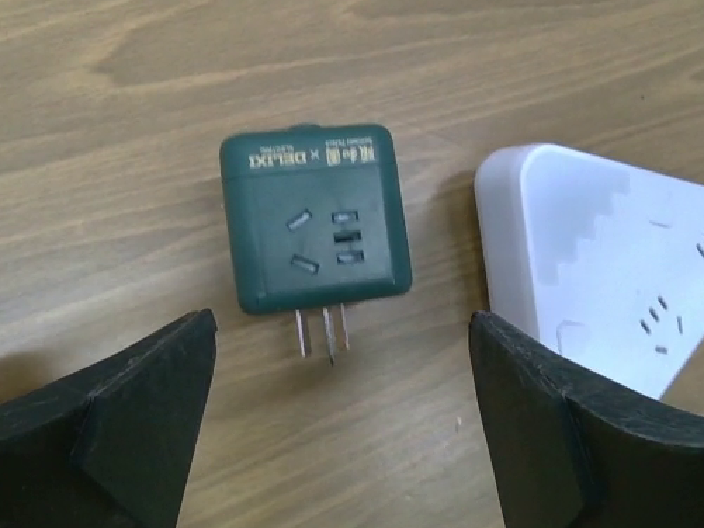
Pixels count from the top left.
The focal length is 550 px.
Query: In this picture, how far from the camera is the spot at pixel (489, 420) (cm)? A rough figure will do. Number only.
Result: 13
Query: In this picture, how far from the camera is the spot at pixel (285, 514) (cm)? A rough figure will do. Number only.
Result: 22
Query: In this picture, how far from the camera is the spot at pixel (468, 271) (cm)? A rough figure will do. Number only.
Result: 24
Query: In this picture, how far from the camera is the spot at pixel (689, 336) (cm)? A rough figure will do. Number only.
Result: 22
